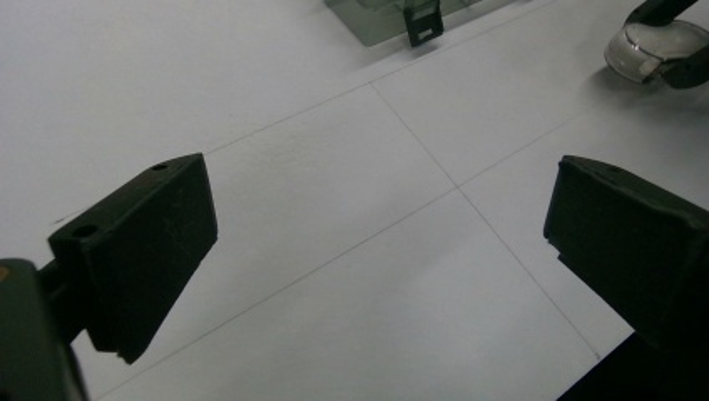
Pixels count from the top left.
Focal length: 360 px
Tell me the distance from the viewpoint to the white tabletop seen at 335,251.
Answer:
18.9 cm
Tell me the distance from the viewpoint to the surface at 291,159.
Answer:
21.3 cm
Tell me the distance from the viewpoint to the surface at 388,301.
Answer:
17.9 cm
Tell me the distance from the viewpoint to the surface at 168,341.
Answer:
16.5 cm
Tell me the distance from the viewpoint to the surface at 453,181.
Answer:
21.2 cm
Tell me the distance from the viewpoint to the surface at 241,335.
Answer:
16.8 cm
